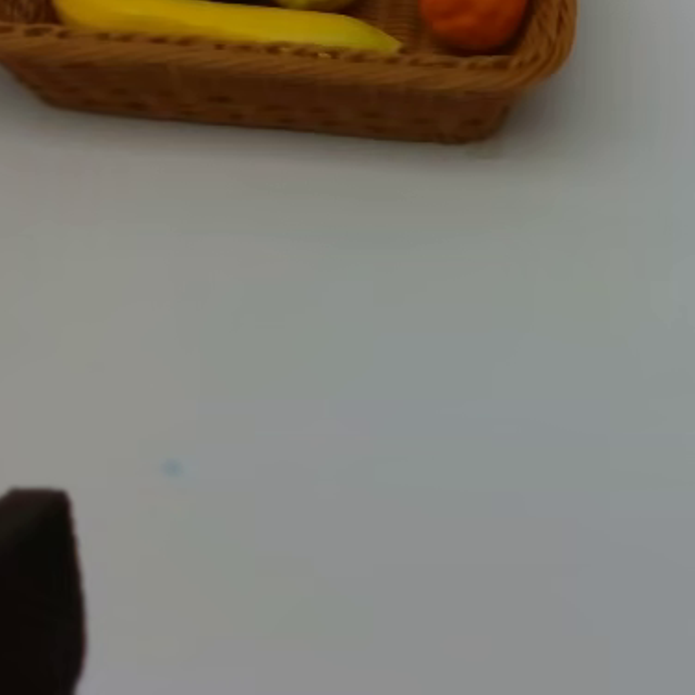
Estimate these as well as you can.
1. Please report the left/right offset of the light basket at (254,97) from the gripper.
left by 11.5 centimeters
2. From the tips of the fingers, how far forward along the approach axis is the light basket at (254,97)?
41.8 centimeters
